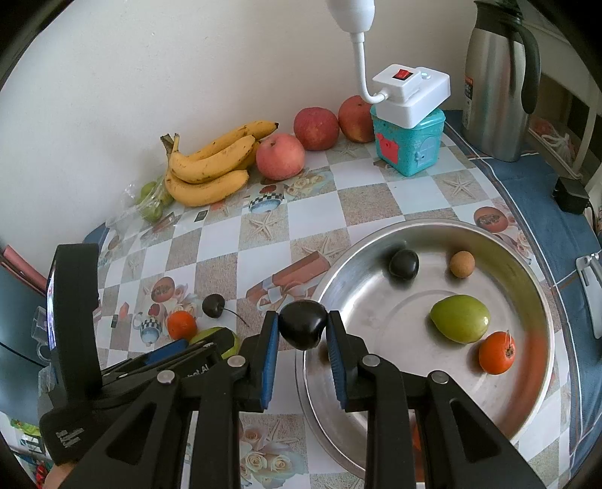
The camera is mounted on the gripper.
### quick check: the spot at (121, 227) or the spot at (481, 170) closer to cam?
That's the spot at (481, 170).

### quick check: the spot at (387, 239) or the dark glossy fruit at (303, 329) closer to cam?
That's the dark glossy fruit at (303, 329).

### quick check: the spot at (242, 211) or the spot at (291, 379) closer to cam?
That's the spot at (291, 379).

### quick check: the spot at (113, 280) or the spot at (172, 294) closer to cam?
That's the spot at (172, 294).

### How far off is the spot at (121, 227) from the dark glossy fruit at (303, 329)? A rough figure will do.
About 0.52 meters.

